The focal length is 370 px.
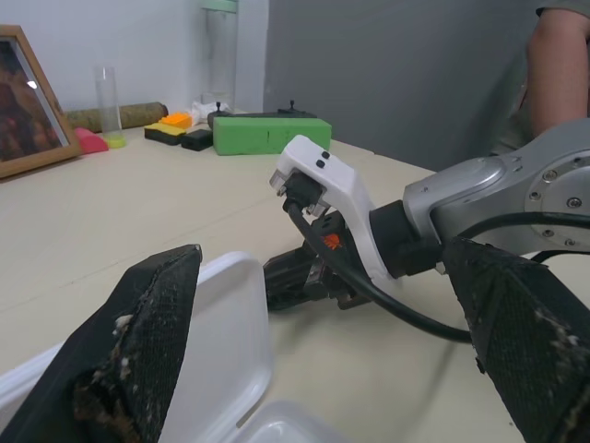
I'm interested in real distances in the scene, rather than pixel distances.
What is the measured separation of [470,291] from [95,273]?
1.004 feet

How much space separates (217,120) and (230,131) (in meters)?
0.030

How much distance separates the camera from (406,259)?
21.9 cm

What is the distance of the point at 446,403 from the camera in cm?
22.3

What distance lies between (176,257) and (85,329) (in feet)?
0.092

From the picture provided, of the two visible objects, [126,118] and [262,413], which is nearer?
[262,413]

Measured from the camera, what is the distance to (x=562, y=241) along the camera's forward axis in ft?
0.621

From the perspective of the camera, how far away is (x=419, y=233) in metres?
0.216

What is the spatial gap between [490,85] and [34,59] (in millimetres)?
878

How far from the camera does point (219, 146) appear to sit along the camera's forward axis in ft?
1.955

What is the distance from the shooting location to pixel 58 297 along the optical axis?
0.278 meters

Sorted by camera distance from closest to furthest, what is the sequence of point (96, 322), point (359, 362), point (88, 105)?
point (96, 322)
point (359, 362)
point (88, 105)

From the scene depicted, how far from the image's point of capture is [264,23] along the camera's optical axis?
0.859 m

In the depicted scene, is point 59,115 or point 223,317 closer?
point 223,317

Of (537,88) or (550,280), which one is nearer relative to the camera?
(550,280)

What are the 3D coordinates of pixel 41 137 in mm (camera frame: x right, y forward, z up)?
(-336, 477, 115)

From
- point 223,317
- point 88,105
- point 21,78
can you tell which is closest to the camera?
point 223,317

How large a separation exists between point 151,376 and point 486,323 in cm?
7.2

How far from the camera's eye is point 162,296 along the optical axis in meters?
0.074

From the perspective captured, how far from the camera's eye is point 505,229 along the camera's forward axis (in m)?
0.197

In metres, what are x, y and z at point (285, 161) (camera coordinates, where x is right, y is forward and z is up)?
(-0.005, 0.205, 0.034)

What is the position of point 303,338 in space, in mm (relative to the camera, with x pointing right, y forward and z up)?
(6, 258, -82)
